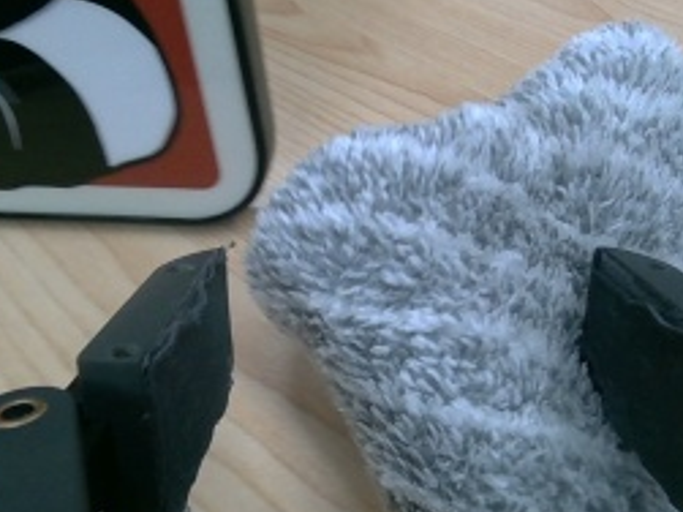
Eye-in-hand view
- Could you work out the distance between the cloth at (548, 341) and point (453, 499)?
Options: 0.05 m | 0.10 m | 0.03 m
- 0.03 m
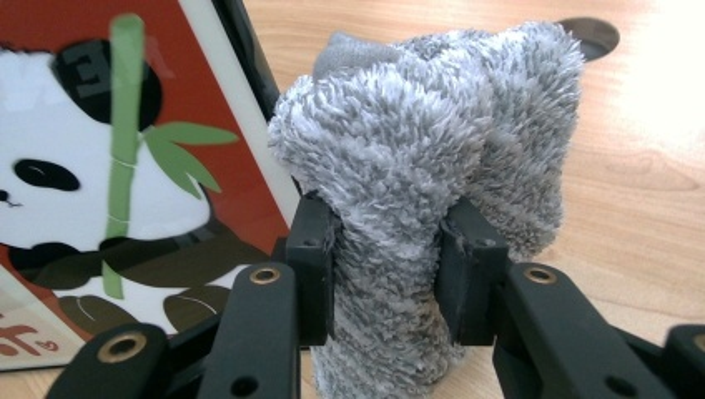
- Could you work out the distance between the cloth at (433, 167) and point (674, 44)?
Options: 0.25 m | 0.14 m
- 0.25 m
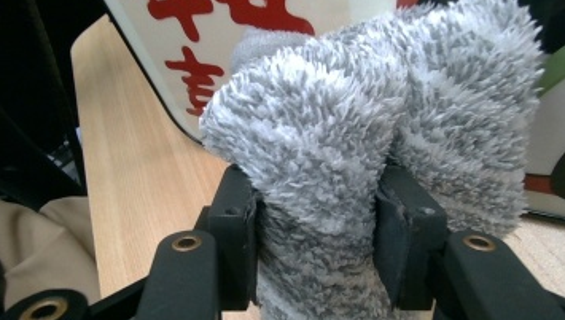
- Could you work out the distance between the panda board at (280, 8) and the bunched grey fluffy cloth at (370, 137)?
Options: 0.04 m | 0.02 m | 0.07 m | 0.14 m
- 0.07 m
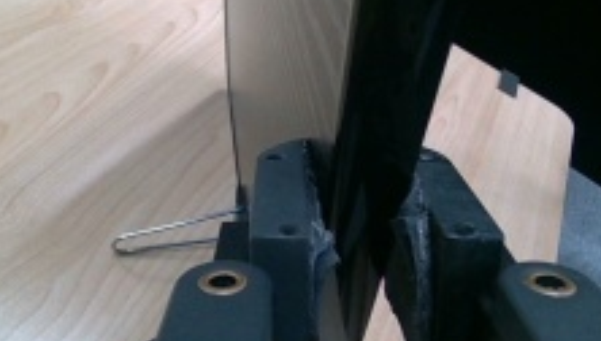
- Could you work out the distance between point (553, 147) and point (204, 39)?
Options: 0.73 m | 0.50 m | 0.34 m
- 0.34 m
